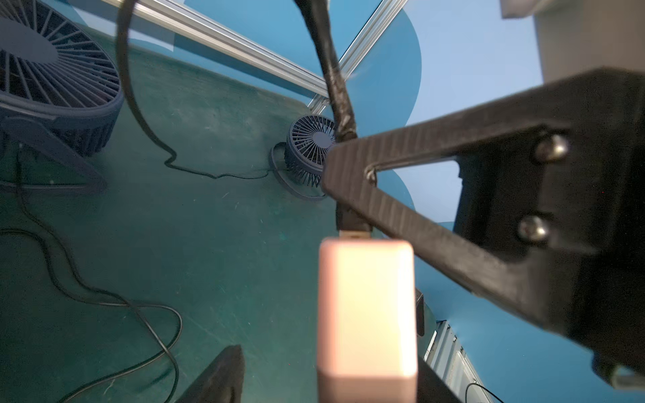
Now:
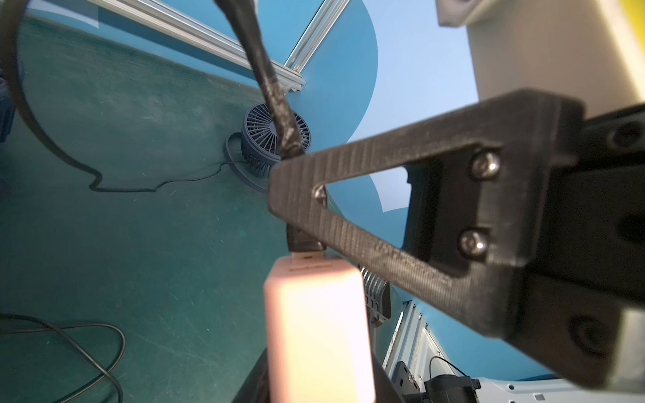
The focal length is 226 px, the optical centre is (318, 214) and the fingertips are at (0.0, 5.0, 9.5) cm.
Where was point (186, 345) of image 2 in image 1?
[231, 335]
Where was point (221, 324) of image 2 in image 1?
[261, 320]
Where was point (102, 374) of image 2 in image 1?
[163, 351]
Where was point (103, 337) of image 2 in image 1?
[166, 318]
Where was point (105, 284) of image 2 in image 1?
[169, 272]
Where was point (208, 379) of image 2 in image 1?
[248, 370]
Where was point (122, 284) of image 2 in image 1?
[181, 274]
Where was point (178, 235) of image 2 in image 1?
[227, 234]
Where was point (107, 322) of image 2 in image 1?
[169, 305]
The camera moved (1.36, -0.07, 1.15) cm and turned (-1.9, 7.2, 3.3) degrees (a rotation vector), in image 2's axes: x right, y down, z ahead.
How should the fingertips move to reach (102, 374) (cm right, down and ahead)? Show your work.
Match in image 1: (163, 351)
Lens distortion: small
Corrected for the turn = (163, 351) rotated by (1.9, -7.2, -3.3) degrees = (130, 364)
Disparity in x = 130 - 102 = 28 px
Pixels from centre = 130 - 318 = -188 px
Depth = (focal length * move right - pixels from centre * move ahead) / disparity = (226 * 1.36 - (-188) * 1.15) / 28 = (307.36 - (-216.2)) / 28 = 523.56 / 28 = 18.7 cm
Right of the camera ≈ -18.0 cm
Down from the camera ≈ 12.4 cm
Offset = (right, down, depth) - fingertips = (-18.0, 12.4, 18.7) - (0.0, 5.0, 9.5) = (-18.0, 7.4, 9.2) cm
If I closed now, would that point be between the fingertips? no
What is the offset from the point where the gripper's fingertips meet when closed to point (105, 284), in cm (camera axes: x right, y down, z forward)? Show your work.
Match in image 1: (169, 272)
Lens distortion: small
Corrected for the turn = (169, 272) rotated by (1.9, -7.2, -3.3) degrees = (130, 279)
Disparity in x = 130 - 105 = 25 px
Pixels from centre = 130 - 318 = -188 px
Depth = (focal length * move right - pixels from centre * move ahead) / disparity = (226 * 1.36 - (-188) * 1.15) / 25 = (307.36 - (-216.2)) / 25 = 523.56 / 25 = 20.9 cm
Right of the camera ≈ -19.8 cm
Down from the camera ≈ 6.0 cm
Offset = (right, down, depth) - fingertips = (-19.8, 6.0, 20.9) - (0.0, 5.0, 9.5) = (-19.8, 1.0, 11.4) cm
If I closed now, would that point be between the fingertips? no
